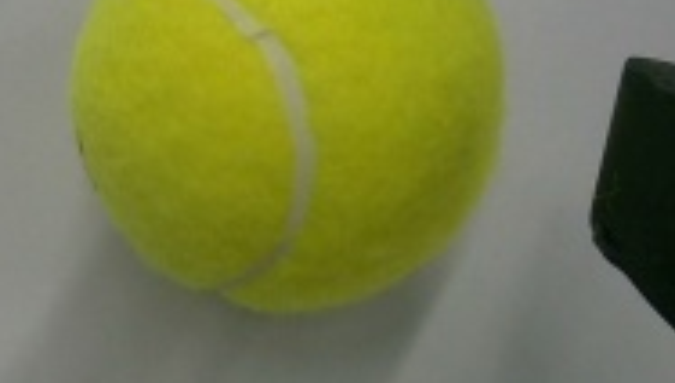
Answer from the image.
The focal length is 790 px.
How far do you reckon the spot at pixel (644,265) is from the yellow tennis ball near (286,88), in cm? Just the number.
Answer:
4.7
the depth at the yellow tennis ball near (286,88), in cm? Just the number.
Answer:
9.6
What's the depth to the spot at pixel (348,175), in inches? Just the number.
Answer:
3.9
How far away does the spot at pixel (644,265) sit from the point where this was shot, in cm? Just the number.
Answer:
9.8
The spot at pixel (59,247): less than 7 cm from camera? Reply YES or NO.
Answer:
NO
